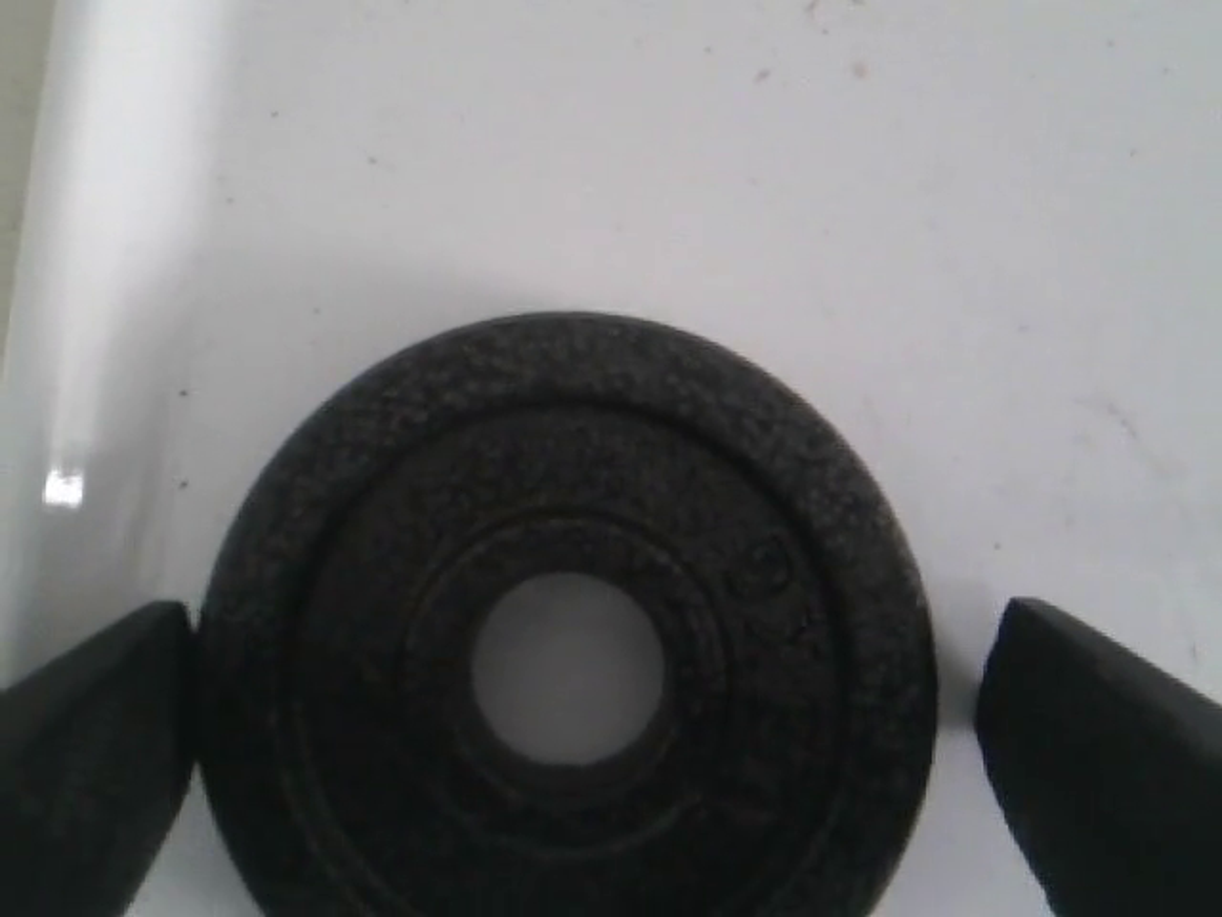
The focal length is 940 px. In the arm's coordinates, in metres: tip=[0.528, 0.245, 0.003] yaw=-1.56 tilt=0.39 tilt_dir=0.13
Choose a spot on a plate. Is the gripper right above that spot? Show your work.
Plate: pixel (764, 633)
Going straight down, the gripper lands at: (604, 662)
Offset right in the picture ≈ 0.019 m
Offset up in the picture ≈ 0.007 m
Picture right, in the arm's axes = (cos(yaw), sin(yaw)) = (cos(-1.56), sin(-1.56)) = (0.011, -1.000)
Picture up, in the arm's axes = (-sin(yaw), cos(yaw)) = (1.000, 0.011)
Move = offset right · picture right + offset up · picture up = 0.019 · (0.011, -1.000) + 0.007 · (1.000, 0.011) = (0.007, -0.019) m
Target = tip + move = (0.528, 0.245) + (0.007, -0.019) = (0.535, 0.226) m
Length of the move = √(0.007² + (-0.019)²) = 0.02025 m
Lined up (within 0.02 m)? 0.02025 ≥ 0.02, so no
